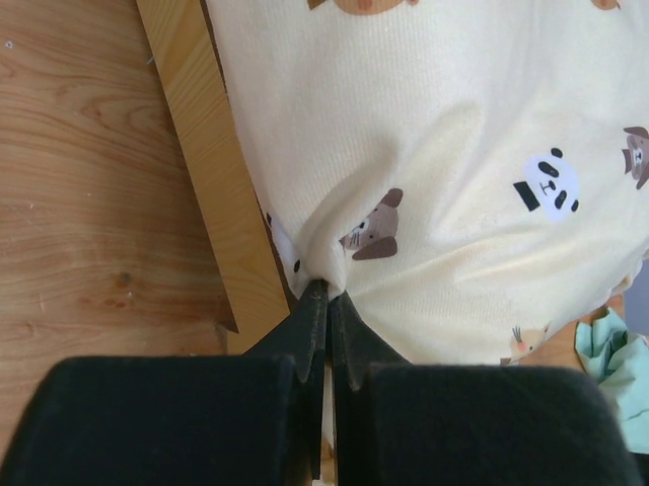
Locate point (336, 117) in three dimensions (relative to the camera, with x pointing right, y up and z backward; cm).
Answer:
(0.2, 3.8, -11.6)

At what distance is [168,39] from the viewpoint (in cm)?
16.6

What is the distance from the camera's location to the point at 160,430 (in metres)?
0.031

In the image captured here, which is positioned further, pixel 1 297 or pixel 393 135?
pixel 1 297

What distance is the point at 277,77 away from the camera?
0.382 ft

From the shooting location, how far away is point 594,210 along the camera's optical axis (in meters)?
0.172

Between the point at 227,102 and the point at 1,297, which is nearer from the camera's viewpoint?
the point at 227,102

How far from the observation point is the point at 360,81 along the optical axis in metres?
0.113

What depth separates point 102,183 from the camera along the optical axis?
210 millimetres

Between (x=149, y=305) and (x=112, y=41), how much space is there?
148mm

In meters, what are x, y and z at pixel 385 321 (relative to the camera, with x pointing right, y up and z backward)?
(0.020, -0.027, -0.143)

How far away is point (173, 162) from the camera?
0.232 meters

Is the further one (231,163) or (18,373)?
(18,373)

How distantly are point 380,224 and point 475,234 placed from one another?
0.037m

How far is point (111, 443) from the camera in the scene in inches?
1.19

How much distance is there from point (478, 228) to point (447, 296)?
27mm

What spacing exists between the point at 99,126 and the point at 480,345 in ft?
0.714

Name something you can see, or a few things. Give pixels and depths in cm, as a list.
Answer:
- light-wood side rail (208, 163): 17.2 cm
